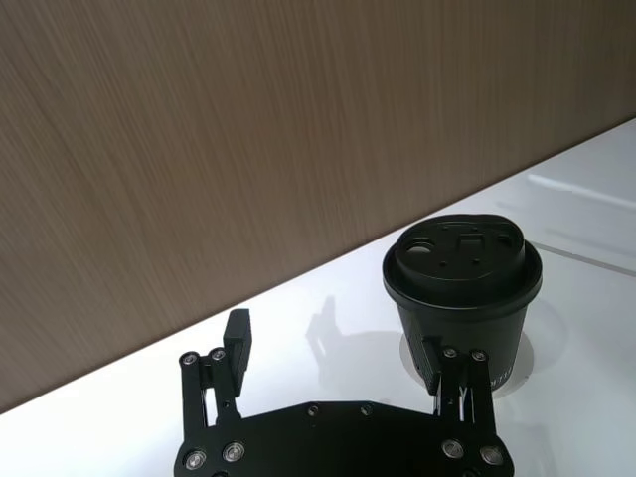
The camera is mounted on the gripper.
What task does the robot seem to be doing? Reaching for a cup
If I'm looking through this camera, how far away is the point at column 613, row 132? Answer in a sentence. The estimated depth of the point at column 613, row 132 from the camera is 55.8cm.
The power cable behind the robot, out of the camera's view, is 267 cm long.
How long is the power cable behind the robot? The power cable is 267 cm long.
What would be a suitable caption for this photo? A robot gripper reaches toward a lidded coffee cup on a white surface beside a wood-grain panel.
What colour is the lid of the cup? The lid is black.
